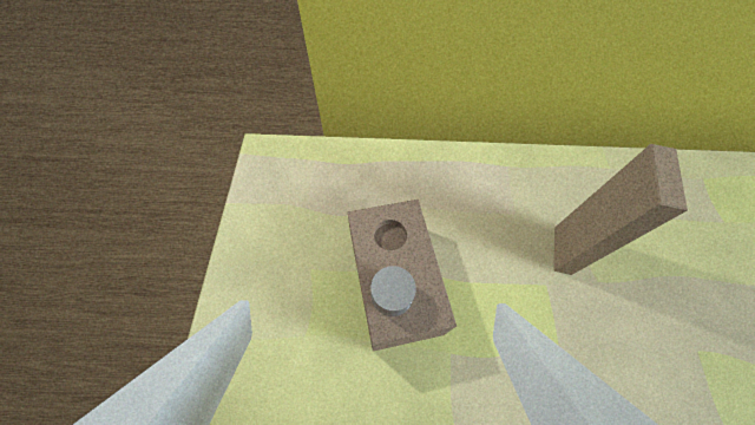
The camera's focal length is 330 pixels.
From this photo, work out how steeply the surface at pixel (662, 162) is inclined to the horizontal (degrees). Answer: 0
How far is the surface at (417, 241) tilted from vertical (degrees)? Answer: 90
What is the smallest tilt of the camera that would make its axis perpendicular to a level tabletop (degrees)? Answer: 27
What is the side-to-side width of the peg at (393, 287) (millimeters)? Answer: 29
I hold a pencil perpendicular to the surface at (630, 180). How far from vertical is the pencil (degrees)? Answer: 90
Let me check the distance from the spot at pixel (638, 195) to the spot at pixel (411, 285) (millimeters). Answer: 147
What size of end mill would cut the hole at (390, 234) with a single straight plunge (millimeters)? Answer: 25
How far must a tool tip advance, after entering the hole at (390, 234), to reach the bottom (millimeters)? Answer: 8
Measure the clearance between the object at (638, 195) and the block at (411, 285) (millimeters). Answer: 108
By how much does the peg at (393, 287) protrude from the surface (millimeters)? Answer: 20
